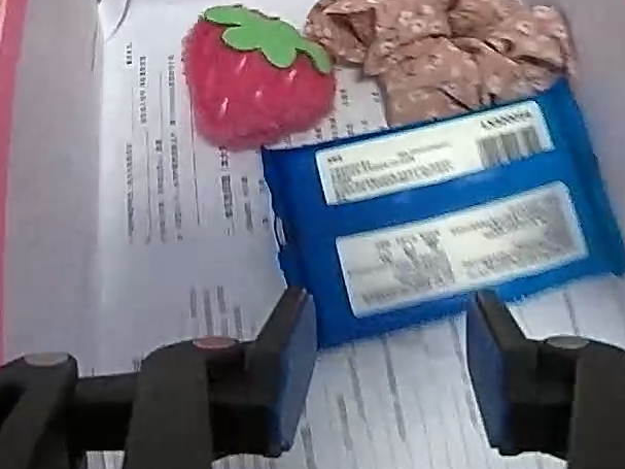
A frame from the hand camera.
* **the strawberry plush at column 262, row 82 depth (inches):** 12
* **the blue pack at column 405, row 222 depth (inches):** 11
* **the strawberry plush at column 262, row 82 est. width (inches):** 2
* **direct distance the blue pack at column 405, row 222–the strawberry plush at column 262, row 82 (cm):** 8
